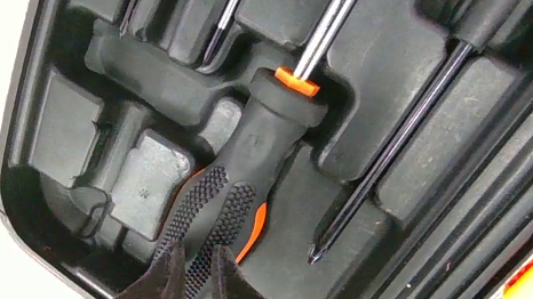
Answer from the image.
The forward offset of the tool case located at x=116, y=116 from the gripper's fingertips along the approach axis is 3.4cm.
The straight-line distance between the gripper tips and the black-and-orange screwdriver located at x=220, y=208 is 2.2cm.
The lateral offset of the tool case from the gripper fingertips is 2.9cm to the left.
